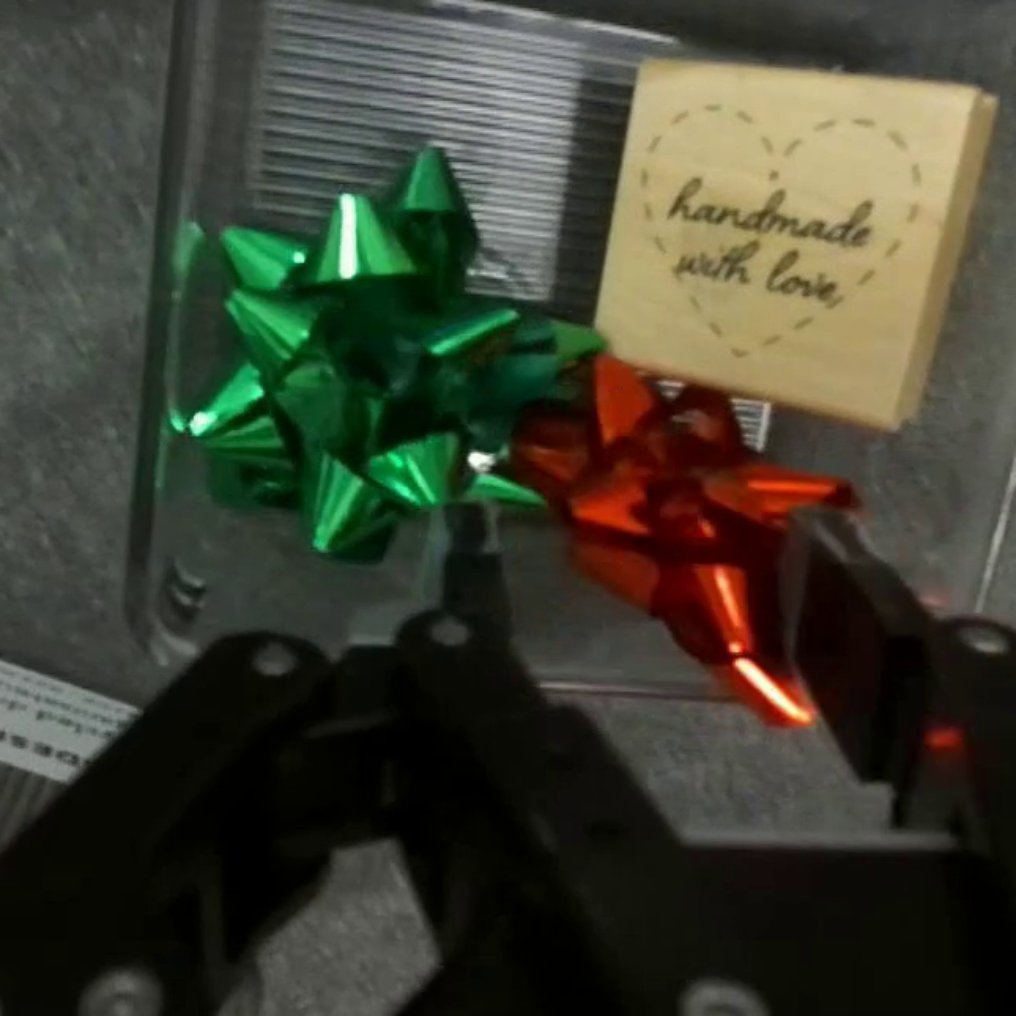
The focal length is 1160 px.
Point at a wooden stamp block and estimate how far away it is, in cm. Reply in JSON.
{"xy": [791, 237], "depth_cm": 17.8}
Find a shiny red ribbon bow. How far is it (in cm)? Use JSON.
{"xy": [668, 490], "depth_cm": 17.6}
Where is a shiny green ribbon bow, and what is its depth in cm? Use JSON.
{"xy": [367, 369], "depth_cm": 17.8}
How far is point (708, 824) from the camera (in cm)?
24.8
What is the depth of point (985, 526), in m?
0.244
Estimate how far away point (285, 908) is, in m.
0.117
